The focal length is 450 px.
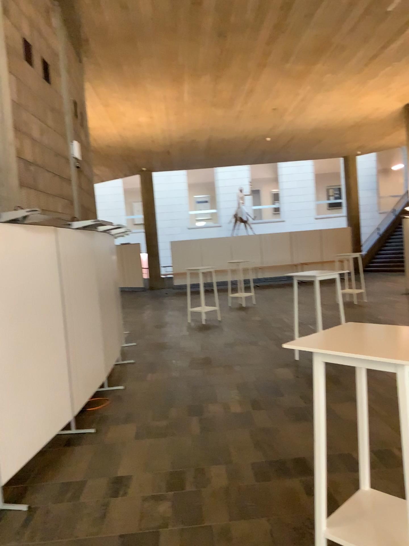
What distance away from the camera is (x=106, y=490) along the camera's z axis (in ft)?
10.3

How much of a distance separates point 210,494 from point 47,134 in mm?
3913

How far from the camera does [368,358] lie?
1803 mm

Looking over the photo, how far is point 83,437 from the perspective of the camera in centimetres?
404

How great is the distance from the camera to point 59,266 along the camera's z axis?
425cm

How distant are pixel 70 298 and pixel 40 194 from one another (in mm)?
1101

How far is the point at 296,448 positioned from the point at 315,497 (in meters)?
1.54

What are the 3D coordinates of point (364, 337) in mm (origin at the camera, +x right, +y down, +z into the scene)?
(740, 322, 2084)

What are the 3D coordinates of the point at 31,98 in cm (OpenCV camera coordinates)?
(-170, -167, 447)

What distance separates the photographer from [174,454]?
3584 millimetres

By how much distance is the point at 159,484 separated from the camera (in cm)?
316

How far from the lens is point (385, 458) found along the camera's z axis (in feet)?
10.5

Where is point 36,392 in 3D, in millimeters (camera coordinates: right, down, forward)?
(-1319, 987, 3566)

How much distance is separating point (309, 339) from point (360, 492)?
0.95 metres

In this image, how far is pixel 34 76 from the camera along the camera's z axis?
4.55 meters

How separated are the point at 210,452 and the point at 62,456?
1218mm

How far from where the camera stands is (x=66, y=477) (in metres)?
3.34
